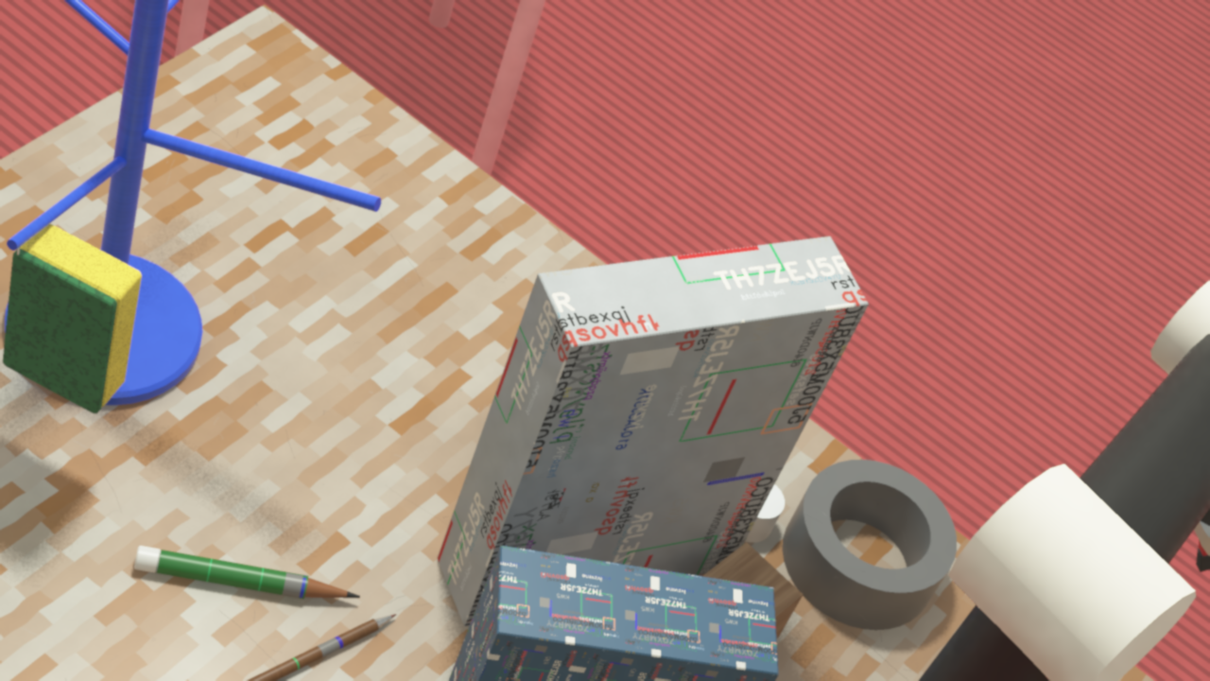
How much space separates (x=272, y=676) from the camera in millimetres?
1454

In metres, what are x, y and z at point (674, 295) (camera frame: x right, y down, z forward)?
(0.042, -0.027, 1.356)

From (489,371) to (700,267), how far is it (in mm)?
339

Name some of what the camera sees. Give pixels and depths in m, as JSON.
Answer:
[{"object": "box", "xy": [651, 409], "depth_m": 1.396}]

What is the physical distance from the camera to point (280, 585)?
1.494 metres

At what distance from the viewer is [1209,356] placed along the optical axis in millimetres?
1176

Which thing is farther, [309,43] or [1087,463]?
[1087,463]

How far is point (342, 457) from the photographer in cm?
159.2

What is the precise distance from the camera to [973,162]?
3.246 metres

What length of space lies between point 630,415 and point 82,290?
0.342m

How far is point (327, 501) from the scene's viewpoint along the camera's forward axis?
1564 mm

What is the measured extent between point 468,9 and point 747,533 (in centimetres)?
173.4

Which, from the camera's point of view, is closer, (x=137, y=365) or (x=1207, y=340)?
(x=1207, y=340)

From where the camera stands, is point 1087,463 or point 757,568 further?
point 1087,463

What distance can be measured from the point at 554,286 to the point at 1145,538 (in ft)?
1.424

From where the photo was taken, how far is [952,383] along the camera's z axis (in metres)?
2.948

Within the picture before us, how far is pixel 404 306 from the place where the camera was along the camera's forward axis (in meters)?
1.697

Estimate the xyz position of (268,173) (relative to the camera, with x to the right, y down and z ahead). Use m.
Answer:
(-0.211, -0.105, 1.426)
